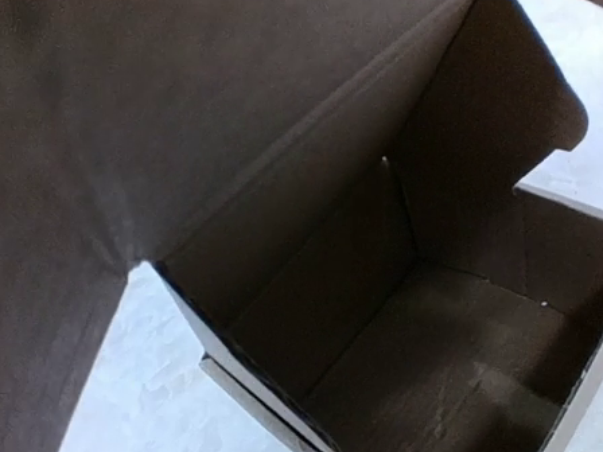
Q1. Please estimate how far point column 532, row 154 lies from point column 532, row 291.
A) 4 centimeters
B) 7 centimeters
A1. B

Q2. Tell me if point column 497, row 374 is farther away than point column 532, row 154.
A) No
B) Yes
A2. B

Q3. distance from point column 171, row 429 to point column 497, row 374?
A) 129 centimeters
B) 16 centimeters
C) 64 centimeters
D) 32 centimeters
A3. B

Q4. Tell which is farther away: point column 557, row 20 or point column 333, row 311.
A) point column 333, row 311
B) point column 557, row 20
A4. B

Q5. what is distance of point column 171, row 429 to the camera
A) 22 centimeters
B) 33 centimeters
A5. A

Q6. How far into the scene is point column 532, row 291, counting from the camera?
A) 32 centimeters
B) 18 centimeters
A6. B

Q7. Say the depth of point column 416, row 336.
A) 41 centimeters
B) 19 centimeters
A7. B

